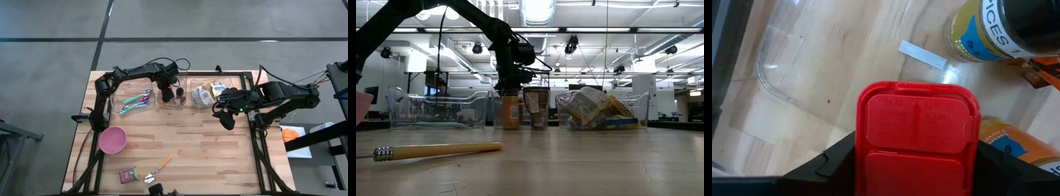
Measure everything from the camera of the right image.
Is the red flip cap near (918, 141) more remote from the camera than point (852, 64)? No.
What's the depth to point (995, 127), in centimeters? About 14.1 centimeters.
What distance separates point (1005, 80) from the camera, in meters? About 0.154 meters.
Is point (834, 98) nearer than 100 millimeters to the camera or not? No.
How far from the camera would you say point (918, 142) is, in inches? About 2.8 inches.
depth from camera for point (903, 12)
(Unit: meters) About 0.151 meters.
